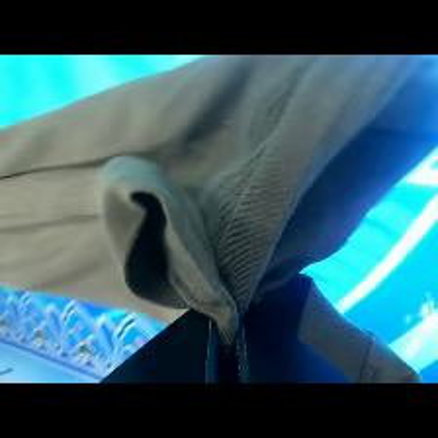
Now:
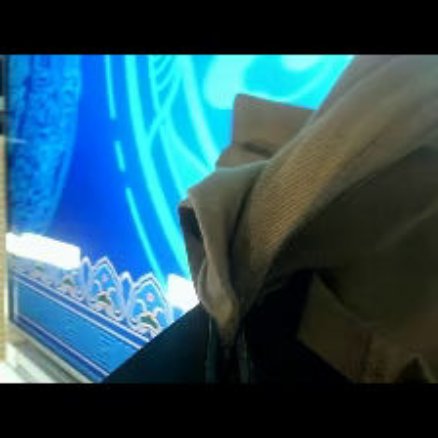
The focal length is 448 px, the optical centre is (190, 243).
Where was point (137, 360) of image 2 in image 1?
on the gripper
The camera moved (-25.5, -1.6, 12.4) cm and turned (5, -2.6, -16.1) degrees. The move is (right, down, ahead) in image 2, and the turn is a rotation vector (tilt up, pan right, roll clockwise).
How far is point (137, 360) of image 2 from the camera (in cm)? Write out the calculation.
Match in image 1: it moves with the camera, so can't triangulate
Depth ≈ 11.2 cm
